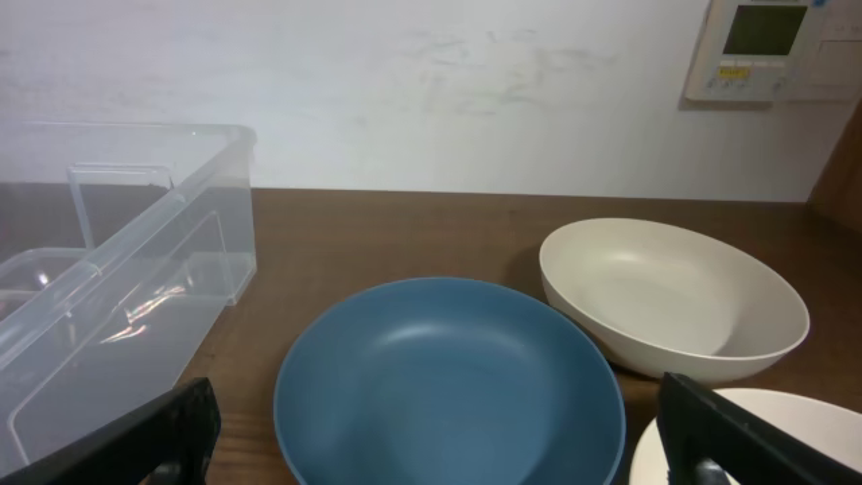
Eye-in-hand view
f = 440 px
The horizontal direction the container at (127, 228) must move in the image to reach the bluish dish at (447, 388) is right.
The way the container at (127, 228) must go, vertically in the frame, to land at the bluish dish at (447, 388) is down.
